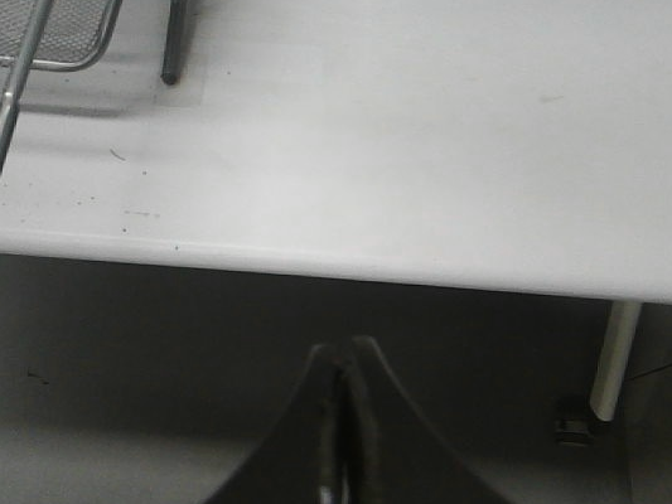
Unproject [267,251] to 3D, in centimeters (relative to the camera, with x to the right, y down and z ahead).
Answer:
(-3.9, 0.0, 35.6)

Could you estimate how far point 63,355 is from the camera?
40.78 inches

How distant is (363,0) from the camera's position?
1.382 feet

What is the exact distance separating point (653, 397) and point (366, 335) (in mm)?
421

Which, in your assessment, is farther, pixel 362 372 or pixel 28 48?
pixel 28 48

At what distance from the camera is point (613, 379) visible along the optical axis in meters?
0.905

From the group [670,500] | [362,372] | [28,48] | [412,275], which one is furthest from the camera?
[670,500]

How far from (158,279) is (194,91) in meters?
0.693

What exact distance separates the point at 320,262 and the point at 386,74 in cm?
13.6

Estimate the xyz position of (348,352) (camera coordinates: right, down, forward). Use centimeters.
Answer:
(0.2, 1.8, 11.1)

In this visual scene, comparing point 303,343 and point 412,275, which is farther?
point 303,343

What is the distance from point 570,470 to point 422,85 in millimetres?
777

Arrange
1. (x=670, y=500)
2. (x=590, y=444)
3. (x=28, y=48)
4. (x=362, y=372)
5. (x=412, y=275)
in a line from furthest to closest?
(x=590, y=444), (x=670, y=500), (x=412, y=275), (x=28, y=48), (x=362, y=372)

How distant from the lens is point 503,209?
1.207 ft

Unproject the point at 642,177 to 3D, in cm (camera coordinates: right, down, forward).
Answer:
(18.6, -4.6, 37.8)

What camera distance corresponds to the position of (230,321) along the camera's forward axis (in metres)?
1.043

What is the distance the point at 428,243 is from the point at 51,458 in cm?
86.4

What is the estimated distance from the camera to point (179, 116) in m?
0.385

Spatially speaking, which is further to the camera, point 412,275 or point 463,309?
point 463,309

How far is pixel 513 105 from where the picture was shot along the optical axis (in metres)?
0.394

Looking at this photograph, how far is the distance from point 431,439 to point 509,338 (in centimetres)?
99.5

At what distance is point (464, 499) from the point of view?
0.066 m

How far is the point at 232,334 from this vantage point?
1.039m
